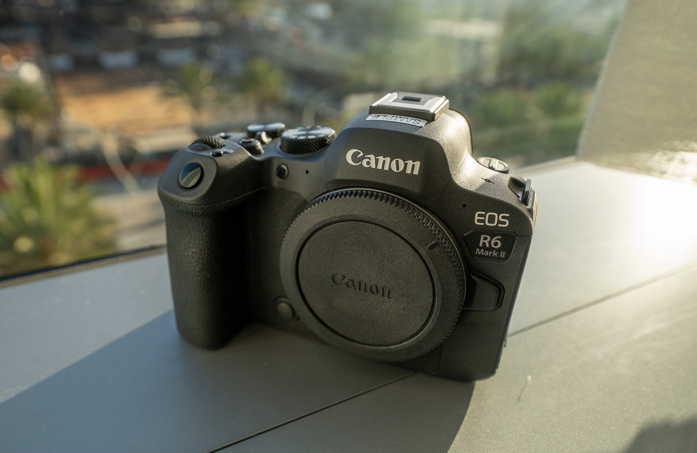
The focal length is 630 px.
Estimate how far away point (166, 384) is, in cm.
24.7
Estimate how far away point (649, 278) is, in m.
0.315
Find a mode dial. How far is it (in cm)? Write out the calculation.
Position in the image: (307, 139)
Edge pixels: (281, 143), (336, 134)
Size in the image = √((336 - 281)² + (143 - 134)²) = 56 px
Real size ≈ 2.1 cm
Depth = focal length · real size / size in the image = 630 · 2.1 / 56 = 23.6 cm
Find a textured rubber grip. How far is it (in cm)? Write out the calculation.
Position in the image: (207, 270)
Edge pixels: (200, 206), (215, 348)
Size in the image = √((215 - 200)² + (348 - 206)²) = 143 px
Real size ≈ 5.7 cm
Depth = focal length · real size / size in the image = 630 · 5.7 / 143 = 25.1 cm
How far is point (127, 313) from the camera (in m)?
0.286
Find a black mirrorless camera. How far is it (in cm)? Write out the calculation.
Position in the image: (353, 236)
Edge pixels: (166, 219), (526, 253)
Size in the image = √((526 - 166)² + (253 - 219)²) = 362 px
Real size ≈ 13.3 cm
Depth = focal length · real size / size in the image = 630 · 13.3 / 362 = 23.1 cm
